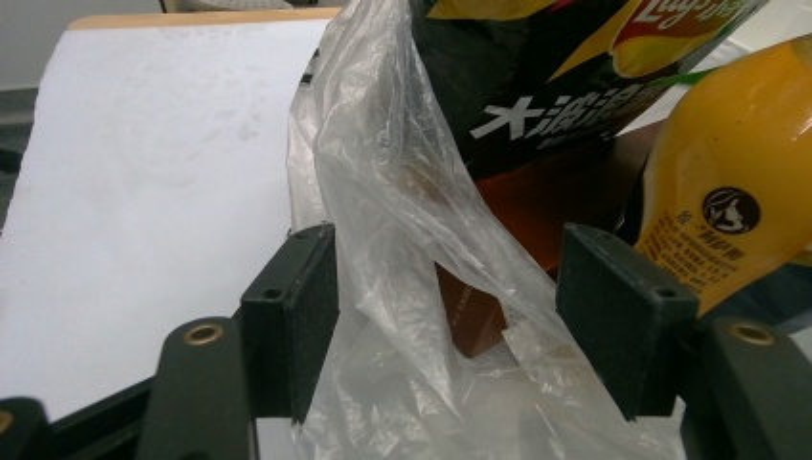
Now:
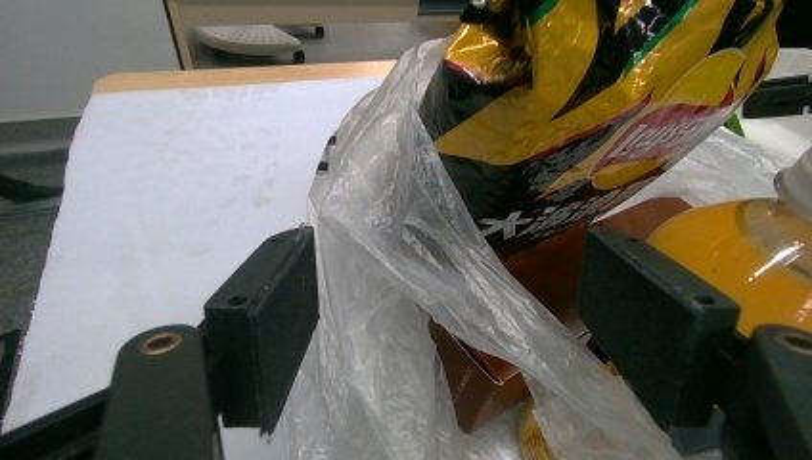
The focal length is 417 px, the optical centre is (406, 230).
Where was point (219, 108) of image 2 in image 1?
[202, 45]
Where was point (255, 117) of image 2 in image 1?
[241, 55]
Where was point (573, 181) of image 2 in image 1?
[593, 55]
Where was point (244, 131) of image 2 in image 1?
[229, 67]
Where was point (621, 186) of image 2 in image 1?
[642, 79]
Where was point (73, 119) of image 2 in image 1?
hidden
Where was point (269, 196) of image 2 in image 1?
[255, 130]
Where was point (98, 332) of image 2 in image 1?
[72, 260]
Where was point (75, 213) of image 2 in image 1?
[47, 145]
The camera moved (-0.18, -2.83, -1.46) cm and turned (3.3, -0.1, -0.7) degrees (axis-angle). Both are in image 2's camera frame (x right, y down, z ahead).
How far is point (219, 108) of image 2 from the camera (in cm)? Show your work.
Match in image 1: (202, 45)
Lens distortion: small
Corrected for the turn = (202, 45) rotated by (-3.3, 0.1, 0.7) degrees = (210, 71)
Shift in y = 71 - 108 = -37 px
Pixels from centre = 71 - 230 = -159 px
Depth = (focal length * move down - pixels from centre * move ahead) / shift = (417 * (-2.83) - (-159) * (-1.46)) / (-37) = (-1180.11 - 232.14) / (-37) = -1412.25 / (-37) = 38.2 cm
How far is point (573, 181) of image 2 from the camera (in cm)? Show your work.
Match in image 1: (593, 55)
Lens distortion: small
Corrected for the turn = (593, 55) rotated by (-3.3, 0.1, 0.7) degrees = (592, 85)
Shift in y = 85 - 181 = -96 px
Pixels from centre = 85 - 230 = -145 px
Depth = (focal length * move down - pixels from centre * move ahead) / shift = (417 * (-2.83) - (-145) * (-1.46)) / (-96) = (-1180.11 - 211.7) / (-96) = -1391.81 / (-96) = 14.5 cm
